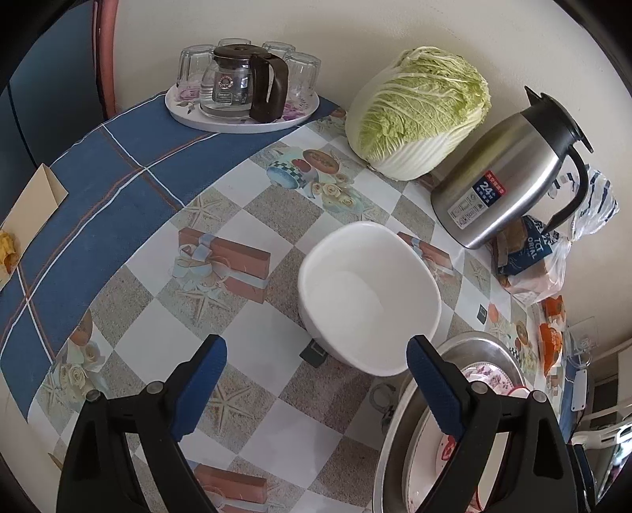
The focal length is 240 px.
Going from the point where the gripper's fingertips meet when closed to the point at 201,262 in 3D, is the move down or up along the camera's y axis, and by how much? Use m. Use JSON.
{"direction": "up", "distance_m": 0.043}

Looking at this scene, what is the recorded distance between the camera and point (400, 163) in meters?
0.275

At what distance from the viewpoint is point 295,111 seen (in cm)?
34.4

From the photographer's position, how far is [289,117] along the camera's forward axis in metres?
0.319

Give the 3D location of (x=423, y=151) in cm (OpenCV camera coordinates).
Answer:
(13.3, -14.6, 24.9)

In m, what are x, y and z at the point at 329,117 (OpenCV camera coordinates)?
(0.026, -0.273, 0.368)

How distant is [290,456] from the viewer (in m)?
0.151

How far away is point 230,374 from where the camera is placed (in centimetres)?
16.9

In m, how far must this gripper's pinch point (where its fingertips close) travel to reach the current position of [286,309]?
0.080

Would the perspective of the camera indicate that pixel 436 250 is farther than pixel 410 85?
Yes

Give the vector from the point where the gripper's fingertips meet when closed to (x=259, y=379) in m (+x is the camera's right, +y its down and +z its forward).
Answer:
(-0.043, 0.051, 0.044)

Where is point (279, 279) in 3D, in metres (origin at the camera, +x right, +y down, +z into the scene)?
(-0.032, 0.007, 0.215)

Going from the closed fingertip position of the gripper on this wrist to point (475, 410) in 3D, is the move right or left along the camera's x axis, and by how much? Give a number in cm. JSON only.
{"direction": "right", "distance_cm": 5.4}

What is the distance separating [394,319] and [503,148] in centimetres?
26.0

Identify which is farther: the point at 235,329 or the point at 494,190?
the point at 494,190

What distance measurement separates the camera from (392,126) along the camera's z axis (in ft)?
0.765

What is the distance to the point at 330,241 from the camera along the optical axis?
0.171 metres

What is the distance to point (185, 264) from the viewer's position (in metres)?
0.193

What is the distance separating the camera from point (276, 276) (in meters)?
0.216

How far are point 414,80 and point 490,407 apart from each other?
291 millimetres

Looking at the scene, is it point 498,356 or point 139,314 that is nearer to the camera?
point 139,314

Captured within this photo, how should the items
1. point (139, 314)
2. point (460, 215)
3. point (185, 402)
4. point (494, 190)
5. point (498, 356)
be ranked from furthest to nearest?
1. point (460, 215)
2. point (494, 190)
3. point (498, 356)
4. point (139, 314)
5. point (185, 402)

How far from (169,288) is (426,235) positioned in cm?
30.7

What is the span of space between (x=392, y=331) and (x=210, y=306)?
15.9 cm

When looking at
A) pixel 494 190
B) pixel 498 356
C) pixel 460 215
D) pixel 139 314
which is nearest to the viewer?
pixel 139 314

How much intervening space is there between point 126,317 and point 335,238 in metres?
0.186

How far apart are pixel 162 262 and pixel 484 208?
38.3 centimetres
